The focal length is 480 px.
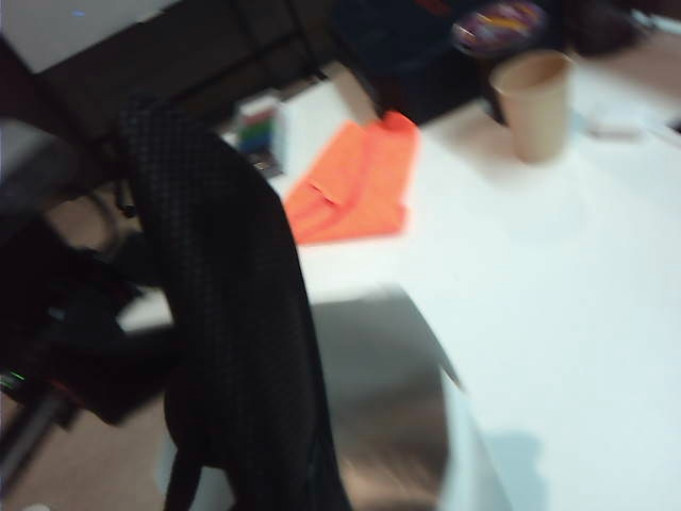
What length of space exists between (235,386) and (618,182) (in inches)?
20.07

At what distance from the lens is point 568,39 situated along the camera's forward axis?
67.5 centimetres

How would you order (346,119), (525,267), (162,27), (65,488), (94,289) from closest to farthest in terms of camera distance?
(94,289) < (525,267) < (346,119) < (65,488) < (162,27)

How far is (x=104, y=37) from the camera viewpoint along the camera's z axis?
243.1cm

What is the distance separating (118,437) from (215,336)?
1.812 meters

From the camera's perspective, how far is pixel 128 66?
8.275 feet

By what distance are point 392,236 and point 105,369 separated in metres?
0.363

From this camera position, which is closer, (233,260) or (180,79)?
(233,260)

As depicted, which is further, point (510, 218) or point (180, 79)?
point (180, 79)

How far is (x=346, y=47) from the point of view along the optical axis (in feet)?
2.575

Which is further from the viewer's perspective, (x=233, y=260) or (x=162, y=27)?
(x=162, y=27)

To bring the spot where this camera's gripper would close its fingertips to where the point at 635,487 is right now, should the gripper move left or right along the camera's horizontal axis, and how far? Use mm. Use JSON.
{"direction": "right", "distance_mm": 192}

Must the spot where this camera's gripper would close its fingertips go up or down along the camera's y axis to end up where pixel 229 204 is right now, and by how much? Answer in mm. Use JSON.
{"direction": "up", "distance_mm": 45}

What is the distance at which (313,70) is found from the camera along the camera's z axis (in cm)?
276.6

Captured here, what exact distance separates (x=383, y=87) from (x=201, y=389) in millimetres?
635

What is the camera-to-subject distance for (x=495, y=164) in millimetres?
573

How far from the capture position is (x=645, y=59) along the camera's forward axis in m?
0.607

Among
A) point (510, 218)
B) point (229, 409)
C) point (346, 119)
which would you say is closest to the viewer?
point (229, 409)

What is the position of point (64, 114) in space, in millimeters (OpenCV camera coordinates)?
(-1486, -734, 2560)

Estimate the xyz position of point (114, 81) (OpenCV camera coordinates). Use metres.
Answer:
(-1.213, -0.901, 2.541)

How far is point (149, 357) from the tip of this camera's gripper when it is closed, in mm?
159

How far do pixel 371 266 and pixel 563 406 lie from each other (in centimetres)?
23.7

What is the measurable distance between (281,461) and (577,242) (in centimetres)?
44.0

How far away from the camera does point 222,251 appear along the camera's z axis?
77mm

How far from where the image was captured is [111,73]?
251.8cm

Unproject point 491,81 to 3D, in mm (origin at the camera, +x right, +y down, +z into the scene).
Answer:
(168, -200, 564)

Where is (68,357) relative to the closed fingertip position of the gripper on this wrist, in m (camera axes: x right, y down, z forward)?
(-0.119, 0.010, 0.127)
